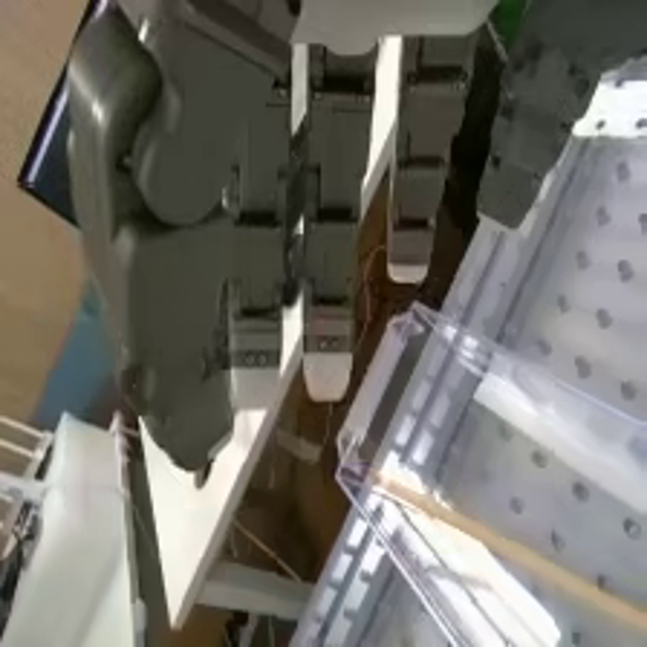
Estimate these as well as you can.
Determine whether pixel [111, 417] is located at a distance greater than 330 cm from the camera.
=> No.
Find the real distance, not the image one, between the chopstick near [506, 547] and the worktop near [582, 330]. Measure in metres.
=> Approximately 0.109 m.
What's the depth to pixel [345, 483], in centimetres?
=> Approximately 25.7 cm.
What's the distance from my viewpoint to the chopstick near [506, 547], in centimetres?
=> Approximately 23.0 cm.
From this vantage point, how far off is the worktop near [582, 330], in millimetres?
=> Approximately 243 mm.
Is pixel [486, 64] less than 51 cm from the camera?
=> No.
